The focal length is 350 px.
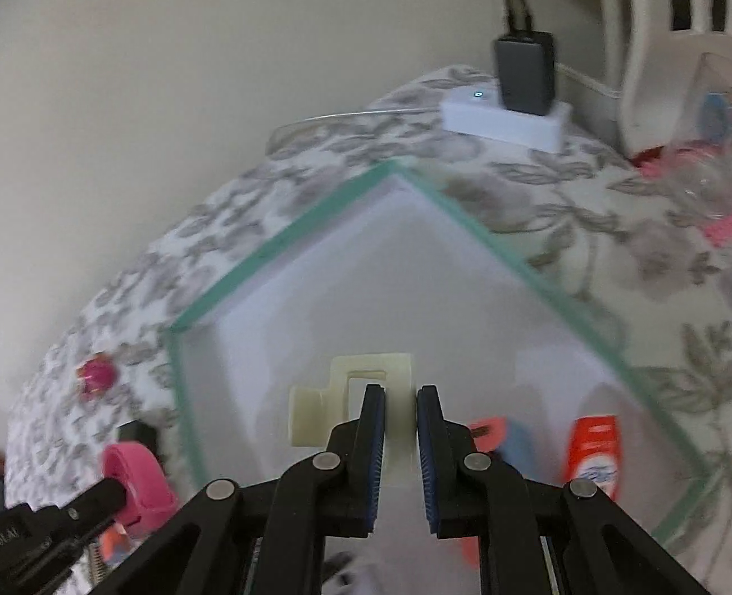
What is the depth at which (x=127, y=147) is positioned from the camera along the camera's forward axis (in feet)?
1.152

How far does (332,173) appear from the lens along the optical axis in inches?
12.92

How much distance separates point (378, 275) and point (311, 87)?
30.7cm

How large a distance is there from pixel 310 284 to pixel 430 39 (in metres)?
0.380

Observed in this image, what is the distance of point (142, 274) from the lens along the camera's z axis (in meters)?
0.396

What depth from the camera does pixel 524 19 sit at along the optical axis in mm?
172

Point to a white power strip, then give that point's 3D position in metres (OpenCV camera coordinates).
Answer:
[503,120], at (0.115, -0.154, 0.252)

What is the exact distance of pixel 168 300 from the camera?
0.334 m

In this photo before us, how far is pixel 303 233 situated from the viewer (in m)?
0.269

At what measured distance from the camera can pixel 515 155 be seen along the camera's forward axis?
0.255 metres

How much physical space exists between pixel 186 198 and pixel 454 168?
37.4 centimetres

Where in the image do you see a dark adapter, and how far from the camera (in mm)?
[526, 72], 202 mm

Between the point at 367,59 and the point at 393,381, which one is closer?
the point at 393,381

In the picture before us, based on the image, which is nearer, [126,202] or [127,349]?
[127,349]

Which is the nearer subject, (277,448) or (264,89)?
(277,448)

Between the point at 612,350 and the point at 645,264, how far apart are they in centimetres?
8.9

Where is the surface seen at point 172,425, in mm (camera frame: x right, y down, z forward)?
(-168, 107, 248)

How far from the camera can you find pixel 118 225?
420 mm

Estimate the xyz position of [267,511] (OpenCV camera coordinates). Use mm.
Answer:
(-23, 47, 64)
